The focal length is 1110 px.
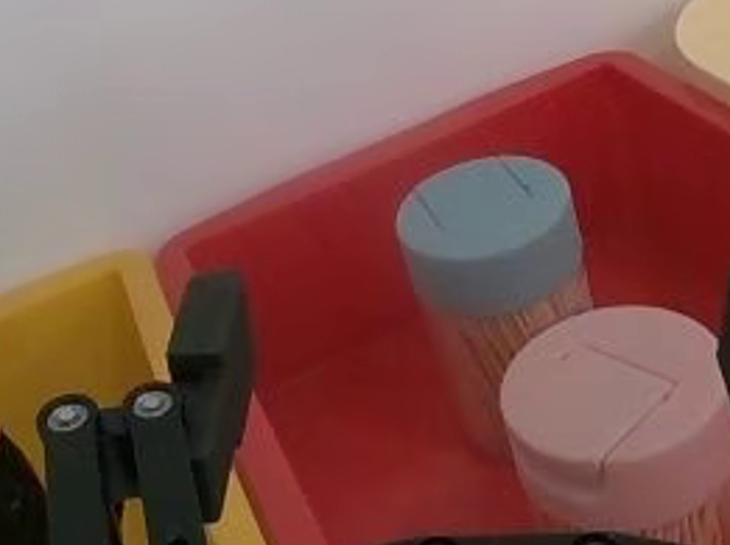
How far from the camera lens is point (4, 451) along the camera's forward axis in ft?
0.92

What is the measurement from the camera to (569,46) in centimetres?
41.0

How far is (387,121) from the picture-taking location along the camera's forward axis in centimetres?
39.4

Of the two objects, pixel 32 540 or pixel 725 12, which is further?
pixel 725 12

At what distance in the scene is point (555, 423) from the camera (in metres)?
0.22

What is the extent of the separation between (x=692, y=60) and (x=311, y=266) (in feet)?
0.47

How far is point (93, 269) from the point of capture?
1.179 ft

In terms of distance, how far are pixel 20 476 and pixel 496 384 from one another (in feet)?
0.41

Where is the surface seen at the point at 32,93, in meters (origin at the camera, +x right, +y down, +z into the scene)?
(-0.103, -0.056, 0.350)

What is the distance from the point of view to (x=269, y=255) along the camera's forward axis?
36.2 centimetres

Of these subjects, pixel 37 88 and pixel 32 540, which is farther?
pixel 37 88

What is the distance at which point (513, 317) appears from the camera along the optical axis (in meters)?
0.29

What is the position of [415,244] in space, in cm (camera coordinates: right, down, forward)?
(1.4, -0.8, 29.3)

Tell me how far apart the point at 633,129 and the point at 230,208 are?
0.457 feet

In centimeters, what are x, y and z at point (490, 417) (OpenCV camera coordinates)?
(3.6, 4.1, 31.8)

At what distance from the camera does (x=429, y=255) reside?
288 mm

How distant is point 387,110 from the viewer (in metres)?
0.39

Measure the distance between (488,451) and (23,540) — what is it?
0.430ft

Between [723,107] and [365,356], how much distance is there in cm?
14.5

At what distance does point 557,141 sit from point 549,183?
0.09 m
